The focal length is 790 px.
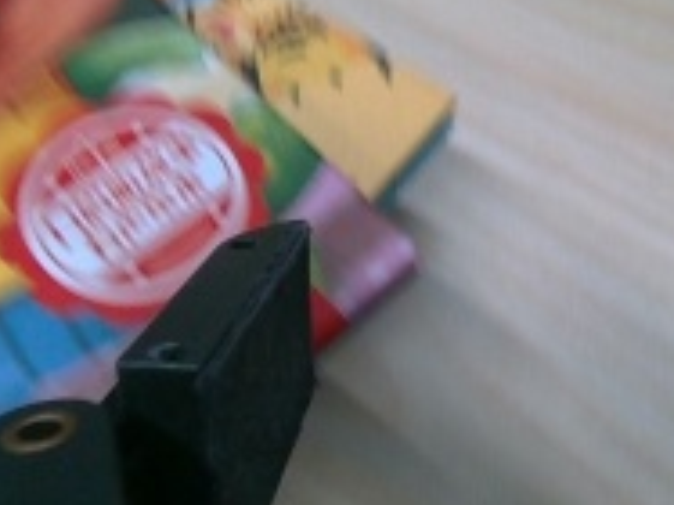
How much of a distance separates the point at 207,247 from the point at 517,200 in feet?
0.226

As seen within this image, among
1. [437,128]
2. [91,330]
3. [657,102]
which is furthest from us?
[657,102]

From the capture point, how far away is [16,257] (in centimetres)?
12.4

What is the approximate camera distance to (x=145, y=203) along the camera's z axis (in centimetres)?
12.7

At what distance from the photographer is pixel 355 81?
0.450ft

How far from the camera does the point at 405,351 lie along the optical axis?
0.148 meters

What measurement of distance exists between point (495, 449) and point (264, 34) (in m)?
0.085

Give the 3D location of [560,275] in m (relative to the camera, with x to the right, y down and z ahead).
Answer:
(0.045, 0.005, 0.153)

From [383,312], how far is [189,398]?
0.281ft

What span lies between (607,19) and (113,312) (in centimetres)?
13.3

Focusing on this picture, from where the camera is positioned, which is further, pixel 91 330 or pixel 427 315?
pixel 427 315

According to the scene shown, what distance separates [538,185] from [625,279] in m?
0.027

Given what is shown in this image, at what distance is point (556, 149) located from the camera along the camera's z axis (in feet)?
0.545

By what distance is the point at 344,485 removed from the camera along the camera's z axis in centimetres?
13.8

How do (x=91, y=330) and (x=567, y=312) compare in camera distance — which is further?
(x=567, y=312)

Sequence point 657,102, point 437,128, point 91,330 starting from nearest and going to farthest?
point 91,330, point 437,128, point 657,102

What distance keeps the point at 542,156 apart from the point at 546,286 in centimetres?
3.1

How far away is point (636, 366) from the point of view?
0.472 feet

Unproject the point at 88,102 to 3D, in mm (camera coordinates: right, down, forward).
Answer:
(-40, -25, 136)

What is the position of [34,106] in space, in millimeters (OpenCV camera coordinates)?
(-49, -24, 136)

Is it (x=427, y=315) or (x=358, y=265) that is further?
(x=427, y=315)

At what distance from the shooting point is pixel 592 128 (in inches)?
6.61

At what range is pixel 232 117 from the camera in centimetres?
13.4
